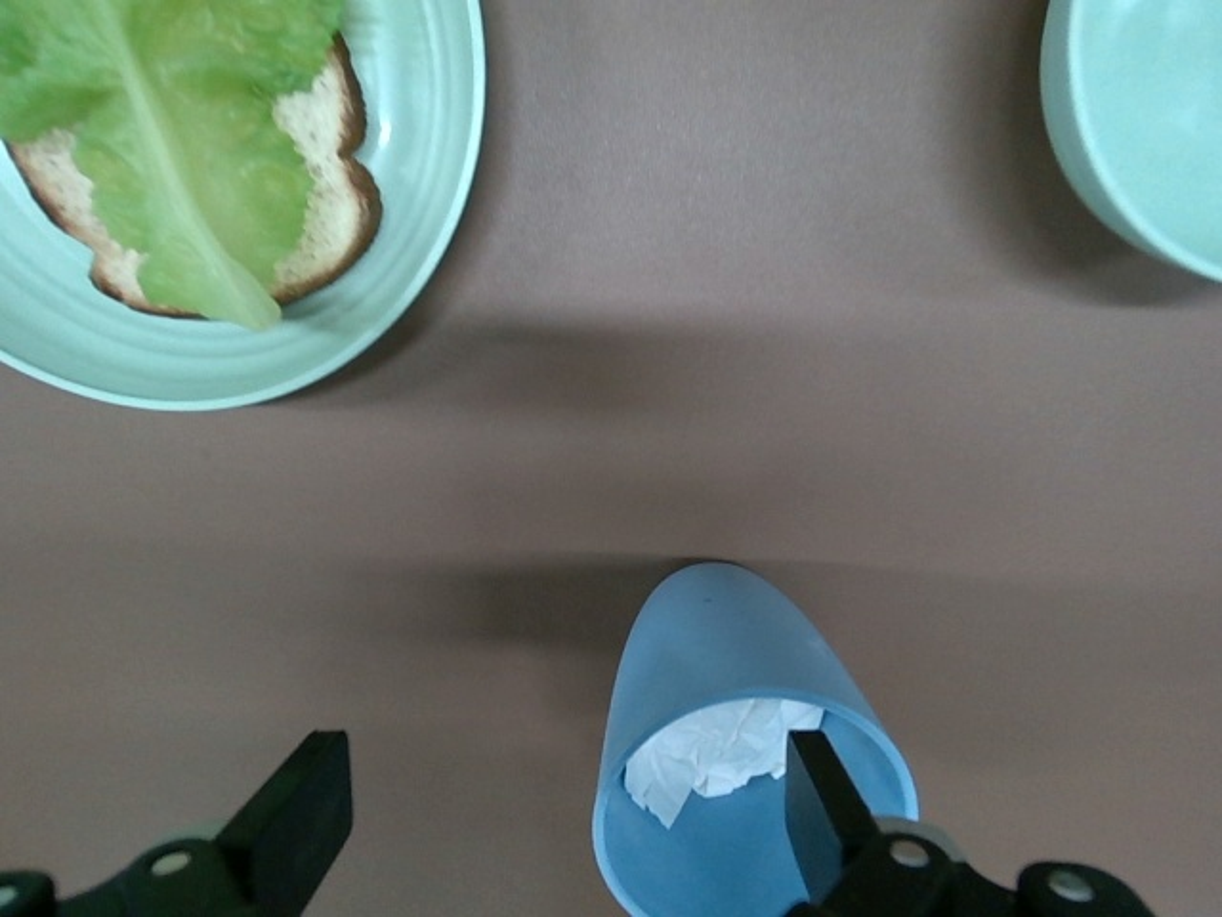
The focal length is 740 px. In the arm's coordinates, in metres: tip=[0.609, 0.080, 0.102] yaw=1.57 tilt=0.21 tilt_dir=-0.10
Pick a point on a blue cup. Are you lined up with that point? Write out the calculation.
Blue cup: at (715, 639)
Where the gripper would land: (593, 548)
Offset right in the image ≈ 0.037 m
Offset up in the image ≈ 0.002 m
Image right, in the arm's axes = (cos(yaw), sin(yaw)) = (cos(1.57), sin(1.57)) = (0.001, 1.000)
Image up, in the arm's axes = (-sin(yaw), cos(yaw)) = (-1.000, 0.001)
Move = offset right × image right + offset up × image up = 0.037 × (0.001, 1.000) + 0.002 × (-1.000, 0.001) = (-0.002, 0.037) m
Target = tip + move = (0.609, 0.080) + (-0.002, 0.037) = (0.607, 0.117) m
Distance to move = √((-0.002)² + 0.037²) = 0.037 m
Lined up (within 0.02 m)? 0.037 ≥ 0.02, so no
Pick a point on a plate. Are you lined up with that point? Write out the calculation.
Plate: at (417, 52)
Where the gripper would land: (593, 548)
Offset right in the image ≈ -0.047 m
Offset up in the image ≈ 0.161 m
Image right, in the arm's axes = (cos(yaw), sin(yaw)) = (cos(1.57), sin(1.57)) = (0.001, 1.000)
Image up, in the arm's axes = (-sin(yaw), cos(yaw)) = (-1.000, 0.001)
Move = offset right × image right + offset up × image up = -0.047 × (0.001, 1.000) + 0.161 × (-1.000, 0.001) = (-0.161, -0.047) m
Target = tip + move = (0.609, 0.080) + (-0.161, -0.047) = (0.448, 0.033) m
Distance to move = √((-0.161)² + (-0.047)²) = 0.168 m
Lined up (within 0.02 m)? 0.168 ≥ 0.02, so no
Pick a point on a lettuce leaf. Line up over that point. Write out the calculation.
Lettuce leaf: at (163, 86)
Where the gripper would land: (593, 548)
Offset right in the image ≈ -0.109 m
Offset up in the image ≈ 0.149 m
Image right, in the arm's axes = (cos(yaw), sin(yaw)) = (cos(1.57), sin(1.57)) = (0.001, 1.000)
Image up, in the arm's axes = (-sin(yaw), cos(yaw)) = (-1.000, 0.001)
Move = offset right × image right + offset up × image up = -0.109 × (0.001, 1.000) + 0.149 × (-1.000, 0.001) = (-0.149, -0.109) m
Target = tip + move = (0.609, 0.080) + (-0.149, -0.109) = (0.460, -0.029) m
Distance to move = √((-0.149)² + (-0.109)²) = 0.185 m
Lined up before moving (within 0.02 m)? 0.185 ≥ 0.02, so no
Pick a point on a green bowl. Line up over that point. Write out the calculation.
Green bowl: at (1131, 71)
Where the gripper would land: (593, 548)
Offset right in the image ≈ 0.162 m
Offset up in the image ≈ 0.151 m
Image right, in the arm's axes = (cos(yaw), sin(yaw)) = (cos(1.57), sin(1.57)) = (0.001, 1.000)
Image up, in the arm's axes = (-sin(yaw), cos(yaw)) = (-1.000, 0.001)
Move = offset right × image right + offset up × image up = 0.162 × (0.001, 1.000) + 0.151 × (-1.000, 0.001) = (-0.151, 0.162) m
Target = tip + move = (0.609, 0.080) + (-0.151, 0.162) = (0.458, 0.242) m
Distance to move = √((-0.151)² + 0.162²) = 0.221 m
Lined up before moving (within 0.02 m)? 0.221 ≥ 0.02, so no
